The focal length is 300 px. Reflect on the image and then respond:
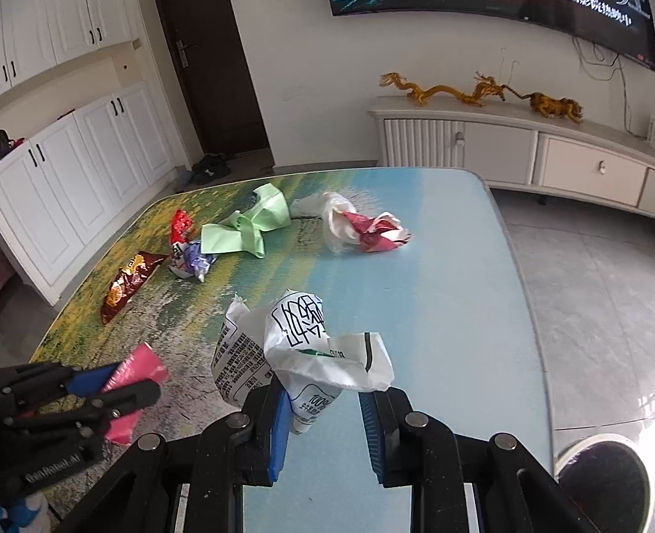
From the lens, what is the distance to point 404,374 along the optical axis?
0.177 m

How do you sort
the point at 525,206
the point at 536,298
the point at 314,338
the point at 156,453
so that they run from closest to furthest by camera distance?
the point at 156,453, the point at 314,338, the point at 536,298, the point at 525,206

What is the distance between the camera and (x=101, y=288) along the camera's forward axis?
13.12 inches

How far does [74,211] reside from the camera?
133.8cm

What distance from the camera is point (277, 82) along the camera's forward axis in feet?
4.019

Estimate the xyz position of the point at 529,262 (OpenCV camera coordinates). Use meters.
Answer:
(0.676, -0.027, 0.832)

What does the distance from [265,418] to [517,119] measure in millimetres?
1143

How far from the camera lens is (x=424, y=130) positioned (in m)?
0.943

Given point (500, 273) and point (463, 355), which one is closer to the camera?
point (463, 355)

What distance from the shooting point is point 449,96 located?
3.346 feet

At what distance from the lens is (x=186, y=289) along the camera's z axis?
28.5cm

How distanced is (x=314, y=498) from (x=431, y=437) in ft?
0.348

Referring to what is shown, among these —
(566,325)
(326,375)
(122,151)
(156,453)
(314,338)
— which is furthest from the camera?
(122,151)

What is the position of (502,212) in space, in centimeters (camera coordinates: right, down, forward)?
(71.4, -23.1, 105.3)

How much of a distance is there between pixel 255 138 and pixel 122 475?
236.0 cm

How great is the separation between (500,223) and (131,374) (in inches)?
13.66

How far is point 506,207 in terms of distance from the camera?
3.518 ft

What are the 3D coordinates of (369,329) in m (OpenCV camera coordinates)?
(0.030, 0.045, 0.208)

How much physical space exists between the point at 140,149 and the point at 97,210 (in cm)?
58.4

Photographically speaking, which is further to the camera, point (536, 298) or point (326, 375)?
point (536, 298)

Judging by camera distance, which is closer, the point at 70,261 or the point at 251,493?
the point at 251,493

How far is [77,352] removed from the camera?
0.803 feet

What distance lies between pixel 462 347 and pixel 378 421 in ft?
0.425
